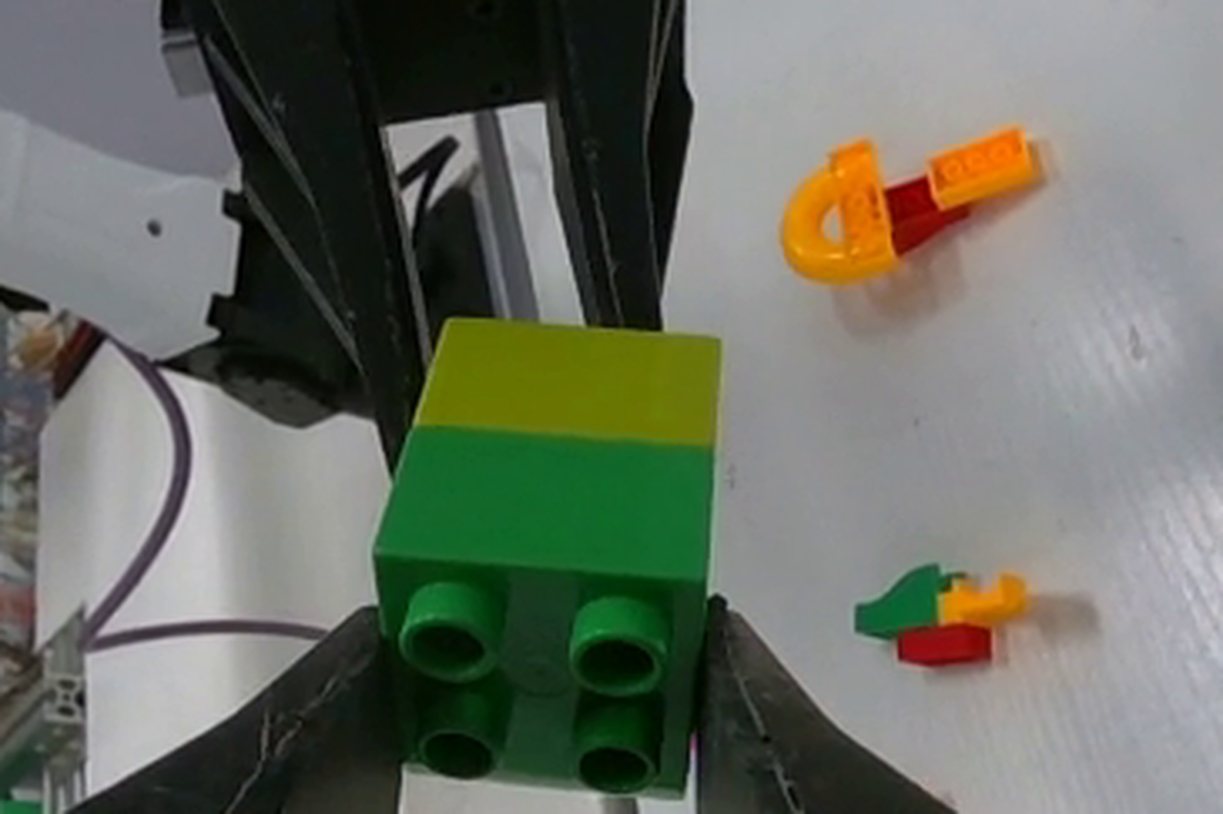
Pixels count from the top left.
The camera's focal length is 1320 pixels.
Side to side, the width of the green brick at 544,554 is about 31 mm.
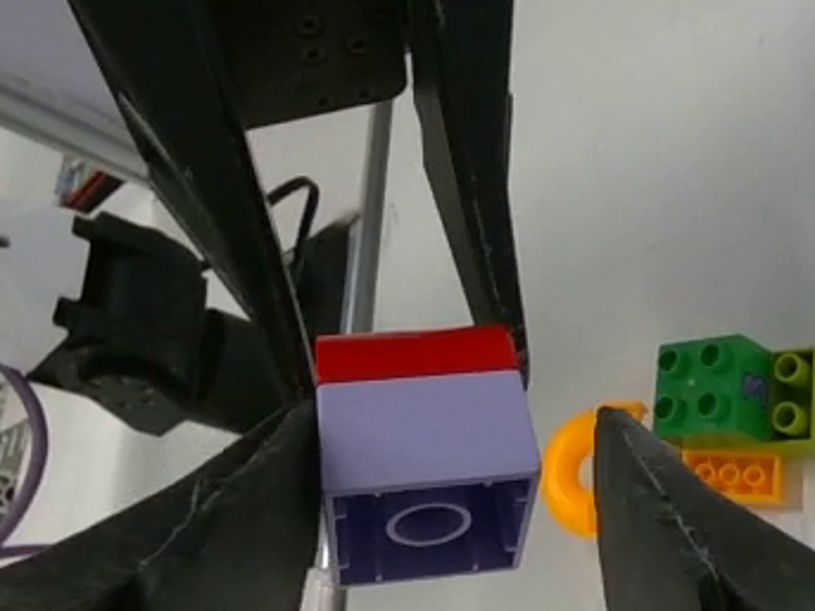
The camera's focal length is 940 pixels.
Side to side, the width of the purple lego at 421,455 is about 31 mm.
